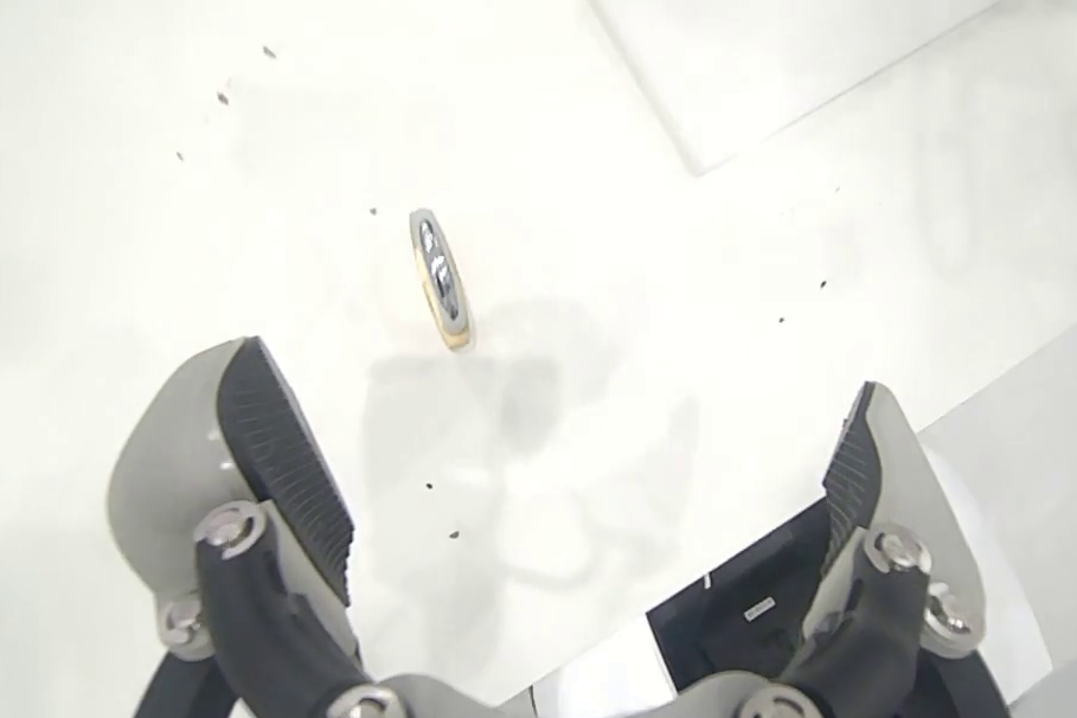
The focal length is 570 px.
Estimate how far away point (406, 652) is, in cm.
21.6
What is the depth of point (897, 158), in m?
0.26
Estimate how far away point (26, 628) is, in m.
0.18
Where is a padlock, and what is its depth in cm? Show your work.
Position in the image: (443, 279)
Edge pixels: (417, 210), (463, 348)
Apparent size = sqrt((463 - 417)^2 + (348 - 210)^2) = 145 px
Real size: about 5.3 cm
Distance = focal length * real size / apparent size = 570 * 5.3 / 145 = 20.8 cm
